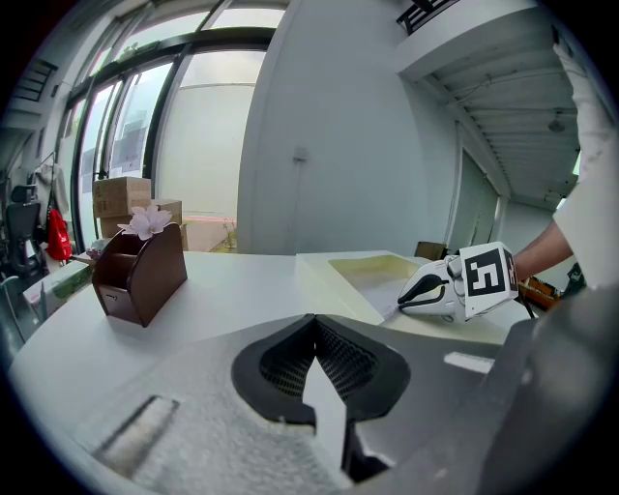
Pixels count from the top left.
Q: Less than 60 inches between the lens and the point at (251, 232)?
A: Yep.
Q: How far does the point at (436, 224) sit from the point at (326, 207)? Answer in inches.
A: 54.2
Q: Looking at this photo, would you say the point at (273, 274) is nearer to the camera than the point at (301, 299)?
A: Nope.
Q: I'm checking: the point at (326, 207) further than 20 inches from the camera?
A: Yep.
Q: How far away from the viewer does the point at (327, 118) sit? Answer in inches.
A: 32.1
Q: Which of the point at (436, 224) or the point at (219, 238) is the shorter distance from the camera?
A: point at (219, 238)
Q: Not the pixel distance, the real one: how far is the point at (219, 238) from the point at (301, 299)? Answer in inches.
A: 47.8
